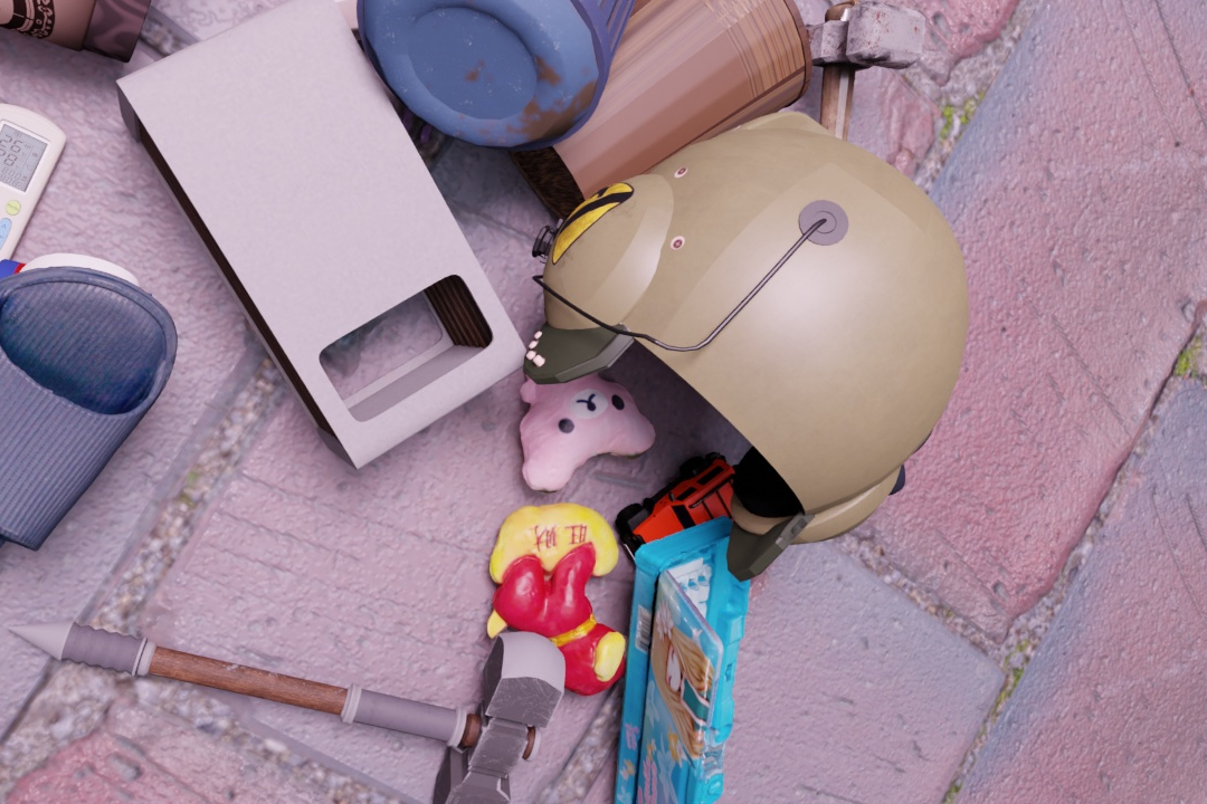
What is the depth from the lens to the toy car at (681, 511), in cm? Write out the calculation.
Opposite edges: (615, 525), (735, 472)
Real size parallel to the image plane ≈ 9.3 cm
Apparent size = sqrt((735 - 615)^2 + (525 - 472)^2) = 131 px
Focal length ≈ 1030 px
Depth = focal length * real size / apparent size = 1030 * 9.3 / 131 = 73.1 cm
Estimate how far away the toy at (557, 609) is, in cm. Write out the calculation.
Opposite edges: (572, 503), (572, 692)
Real size parallel to the image plane ≈ 12.8 cm
Apparent size = 692 - 503 = 189 px
Depth = focal length * real size / apparent size = 1030 * 12.8 / 189 = 69.8 cm
